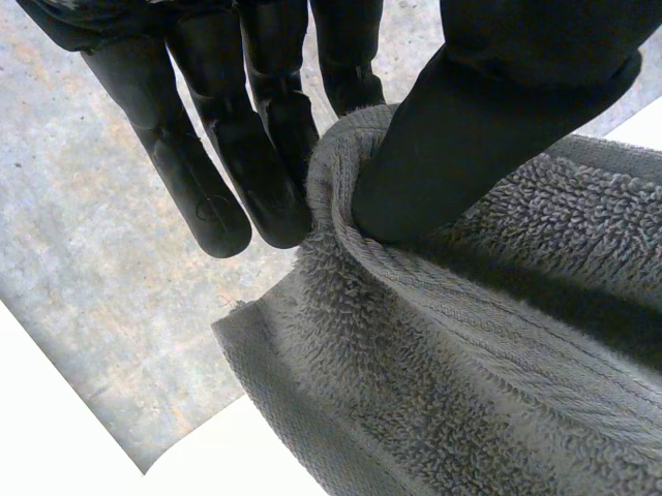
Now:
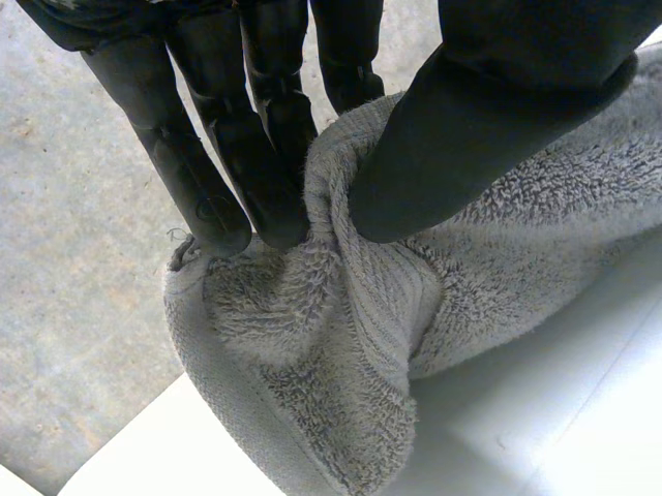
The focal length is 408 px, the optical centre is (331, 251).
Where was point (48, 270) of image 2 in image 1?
[168, 260]
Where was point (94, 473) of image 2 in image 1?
[184, 456]
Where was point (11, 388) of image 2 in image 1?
[124, 363]
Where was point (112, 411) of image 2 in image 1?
[203, 400]
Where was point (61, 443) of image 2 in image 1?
[156, 422]
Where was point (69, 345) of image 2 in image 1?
[176, 332]
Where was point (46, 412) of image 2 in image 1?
[148, 391]
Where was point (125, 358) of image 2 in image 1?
[221, 352]
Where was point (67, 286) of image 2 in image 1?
[182, 277]
